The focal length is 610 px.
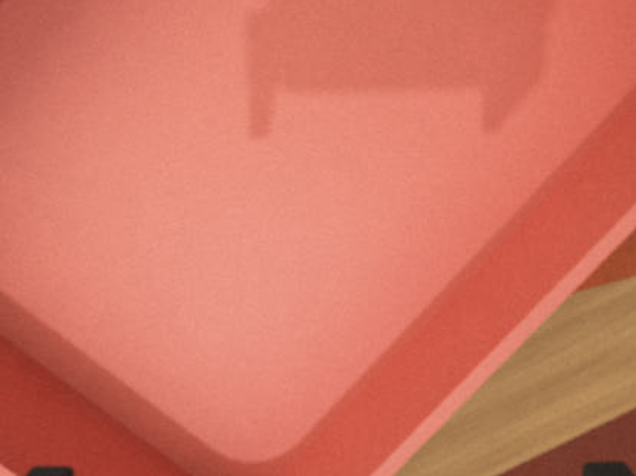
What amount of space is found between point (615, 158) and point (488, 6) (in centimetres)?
8.1

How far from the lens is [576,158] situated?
0.862 ft

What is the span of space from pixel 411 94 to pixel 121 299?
0.156 m

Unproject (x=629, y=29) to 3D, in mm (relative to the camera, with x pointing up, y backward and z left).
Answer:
(88, -252, -131)

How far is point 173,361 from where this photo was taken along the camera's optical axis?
0.919ft

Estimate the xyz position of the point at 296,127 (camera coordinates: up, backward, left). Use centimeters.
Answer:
(4.7, -25.9, 0.9)

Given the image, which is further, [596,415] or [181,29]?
[596,415]

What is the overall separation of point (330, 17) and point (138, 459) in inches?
8.26

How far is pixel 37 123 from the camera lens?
25.7 cm

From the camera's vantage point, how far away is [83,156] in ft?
0.853

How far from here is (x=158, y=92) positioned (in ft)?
0.836

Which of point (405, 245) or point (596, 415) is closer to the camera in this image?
point (405, 245)

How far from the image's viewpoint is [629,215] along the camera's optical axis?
20.3 cm

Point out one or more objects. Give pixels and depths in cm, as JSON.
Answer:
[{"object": "bin", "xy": [285, 193], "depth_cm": 26.4}]

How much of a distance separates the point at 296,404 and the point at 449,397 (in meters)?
0.092

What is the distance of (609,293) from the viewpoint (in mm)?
280

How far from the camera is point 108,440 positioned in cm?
27.0
